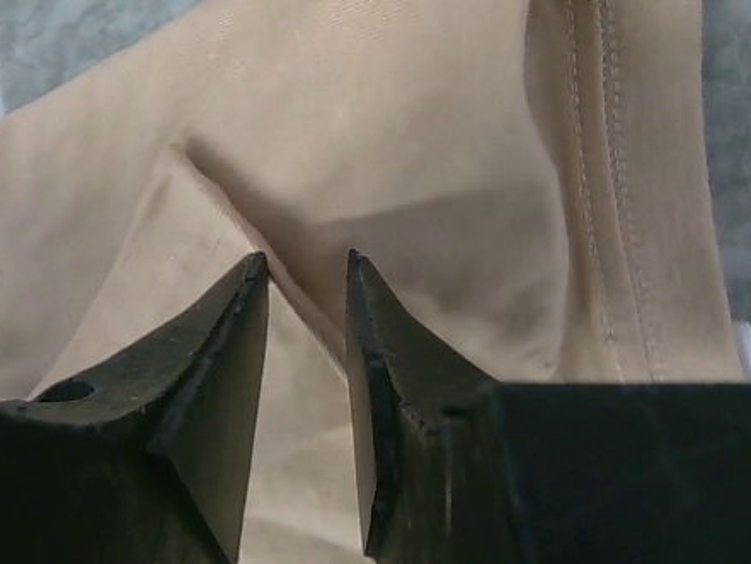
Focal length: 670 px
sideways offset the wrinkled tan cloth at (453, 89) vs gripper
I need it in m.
right 0.03
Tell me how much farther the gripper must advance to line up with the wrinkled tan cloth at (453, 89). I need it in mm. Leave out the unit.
15
